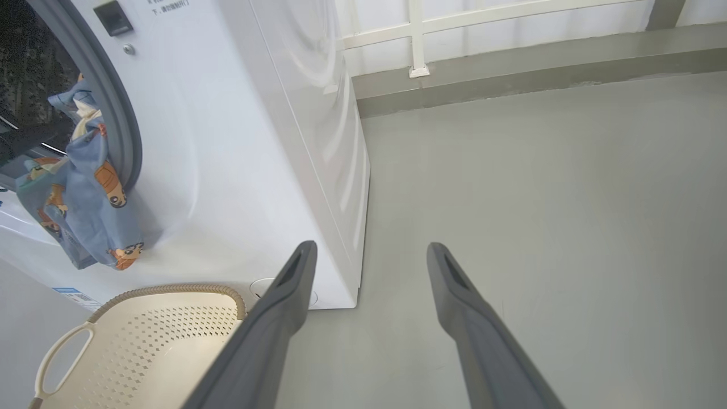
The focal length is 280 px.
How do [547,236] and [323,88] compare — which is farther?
[547,236]

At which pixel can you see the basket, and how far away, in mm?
(171, 290), 410 mm

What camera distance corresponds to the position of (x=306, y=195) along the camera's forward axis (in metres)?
0.288

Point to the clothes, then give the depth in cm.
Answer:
[86,188], 29.3 cm

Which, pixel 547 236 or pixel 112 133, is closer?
pixel 112 133

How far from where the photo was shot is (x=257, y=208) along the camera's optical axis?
297 millimetres

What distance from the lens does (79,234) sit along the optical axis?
0.303 meters

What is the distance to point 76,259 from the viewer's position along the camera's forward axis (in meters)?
0.324

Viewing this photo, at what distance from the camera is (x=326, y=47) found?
0.404 m

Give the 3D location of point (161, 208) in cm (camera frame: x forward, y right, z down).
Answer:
(33.0, -24.5, 0.6)

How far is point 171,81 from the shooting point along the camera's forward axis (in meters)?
0.216

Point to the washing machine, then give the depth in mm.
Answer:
(226, 141), 243 mm

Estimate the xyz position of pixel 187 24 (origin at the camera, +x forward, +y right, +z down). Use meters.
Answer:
(0.182, -0.120, -0.121)

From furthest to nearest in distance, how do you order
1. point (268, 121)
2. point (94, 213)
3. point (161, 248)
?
point (161, 248)
point (94, 213)
point (268, 121)

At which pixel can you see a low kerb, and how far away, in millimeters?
[510, 62], 863 millimeters

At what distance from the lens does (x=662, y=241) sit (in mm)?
411

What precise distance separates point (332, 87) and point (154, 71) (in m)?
0.241

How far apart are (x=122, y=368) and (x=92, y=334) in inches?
2.90

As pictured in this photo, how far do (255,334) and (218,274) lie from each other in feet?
1.246

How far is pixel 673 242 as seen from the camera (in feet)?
1.330

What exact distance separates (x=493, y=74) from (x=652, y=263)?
0.654 m
